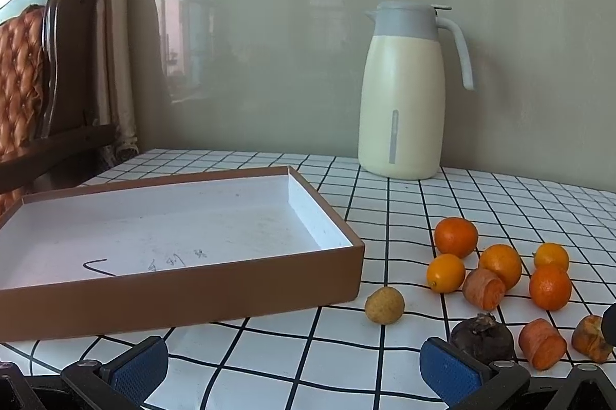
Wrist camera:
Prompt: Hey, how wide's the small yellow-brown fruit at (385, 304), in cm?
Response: about 2.7 cm

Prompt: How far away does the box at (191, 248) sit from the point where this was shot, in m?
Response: about 0.352 m

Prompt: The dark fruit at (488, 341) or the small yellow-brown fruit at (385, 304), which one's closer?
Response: the dark fruit

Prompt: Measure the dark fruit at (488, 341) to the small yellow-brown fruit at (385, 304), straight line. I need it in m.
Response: about 0.073 m

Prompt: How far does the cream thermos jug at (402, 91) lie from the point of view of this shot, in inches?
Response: about 19.4 in

